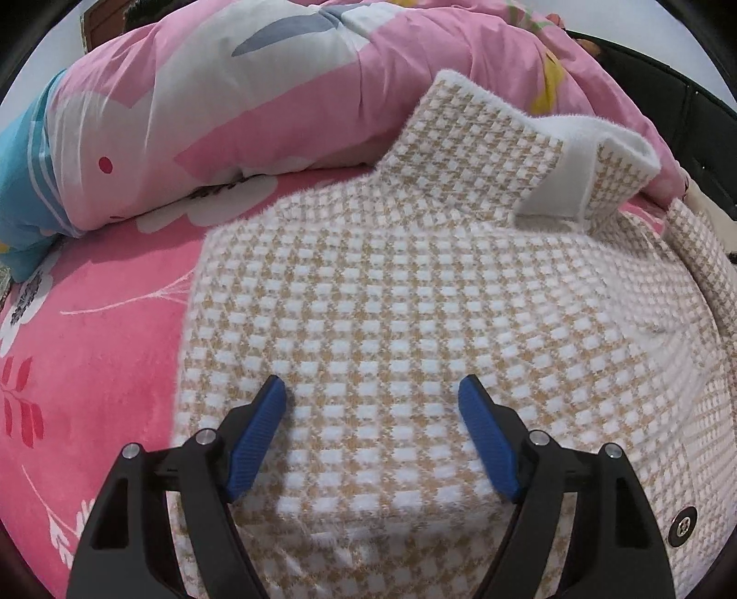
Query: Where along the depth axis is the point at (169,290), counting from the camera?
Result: It's roughly 0.180 metres from the lens.
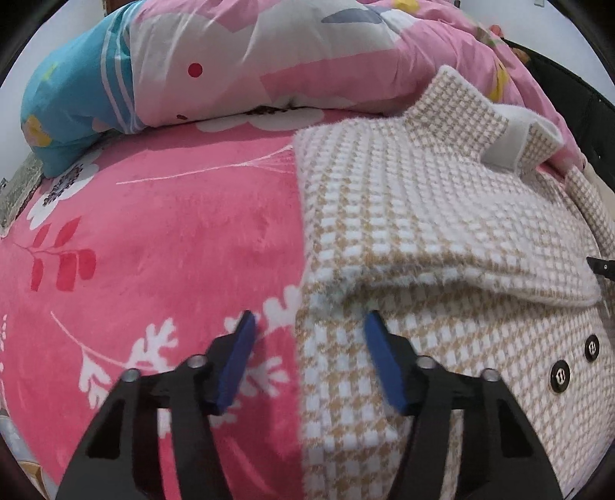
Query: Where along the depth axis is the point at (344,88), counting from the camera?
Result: It's roughly 0.245 metres from the lens.
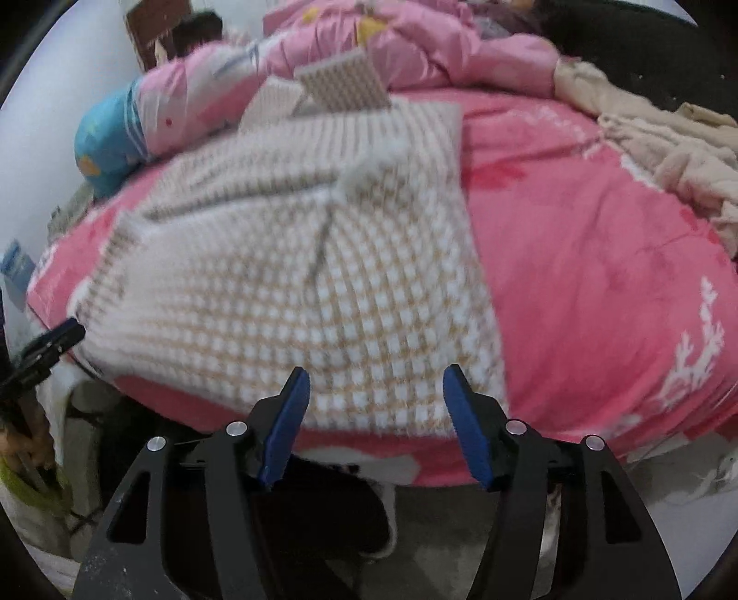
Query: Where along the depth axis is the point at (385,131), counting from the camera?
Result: It's roughly 0.264 metres from the lens.
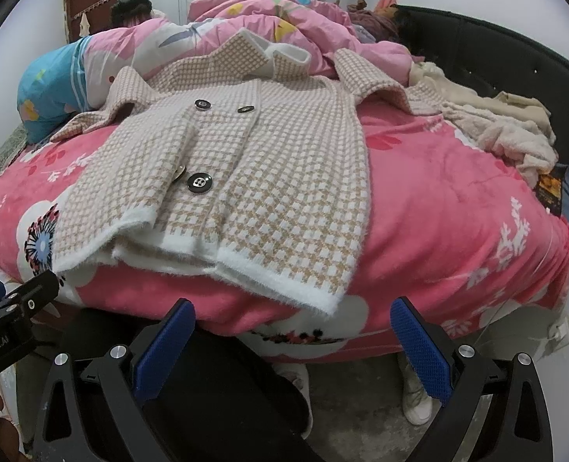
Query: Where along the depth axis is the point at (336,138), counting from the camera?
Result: It's roughly 0.315 metres from the lens.
